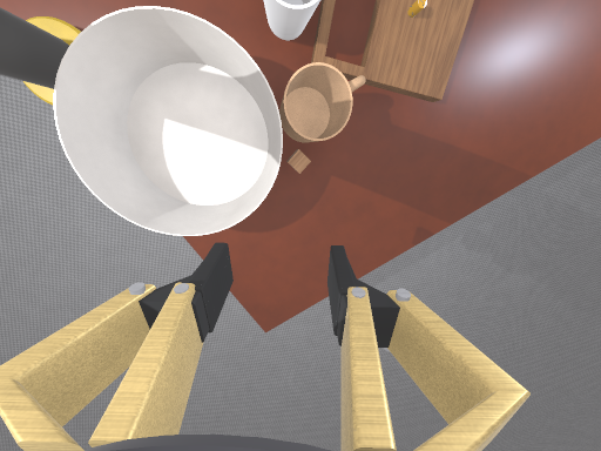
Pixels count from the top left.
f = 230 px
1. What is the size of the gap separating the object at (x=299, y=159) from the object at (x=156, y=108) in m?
0.023
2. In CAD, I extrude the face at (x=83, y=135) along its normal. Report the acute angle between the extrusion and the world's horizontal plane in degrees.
8
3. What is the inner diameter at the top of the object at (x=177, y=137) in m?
0.209
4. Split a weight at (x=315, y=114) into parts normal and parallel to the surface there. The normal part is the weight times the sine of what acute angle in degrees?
90
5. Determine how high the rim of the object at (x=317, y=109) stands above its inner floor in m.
0.087
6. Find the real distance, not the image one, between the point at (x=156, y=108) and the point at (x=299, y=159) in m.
0.195
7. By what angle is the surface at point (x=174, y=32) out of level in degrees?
82
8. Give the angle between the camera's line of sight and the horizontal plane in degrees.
70
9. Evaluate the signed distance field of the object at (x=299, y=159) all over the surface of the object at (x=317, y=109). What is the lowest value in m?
0.010
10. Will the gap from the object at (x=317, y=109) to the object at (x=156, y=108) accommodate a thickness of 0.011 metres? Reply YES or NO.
NO
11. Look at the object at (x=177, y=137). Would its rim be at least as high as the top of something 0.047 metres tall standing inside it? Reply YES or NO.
YES
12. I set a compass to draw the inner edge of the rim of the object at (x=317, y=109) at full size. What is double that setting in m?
0.069
